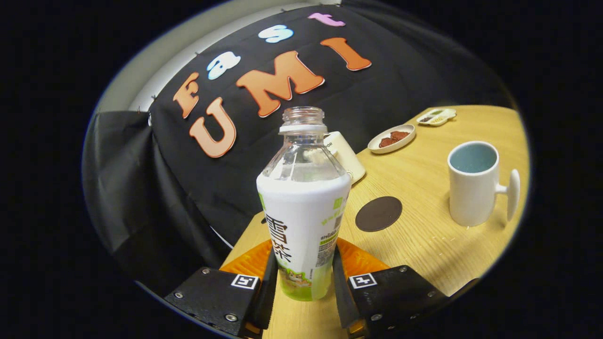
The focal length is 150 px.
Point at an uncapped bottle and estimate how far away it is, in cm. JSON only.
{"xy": [304, 221], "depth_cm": 8.1}
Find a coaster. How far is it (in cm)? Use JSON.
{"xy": [378, 213], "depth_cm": 25.8}
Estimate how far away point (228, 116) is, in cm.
63.7
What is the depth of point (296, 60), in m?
0.532
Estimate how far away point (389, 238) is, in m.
0.195
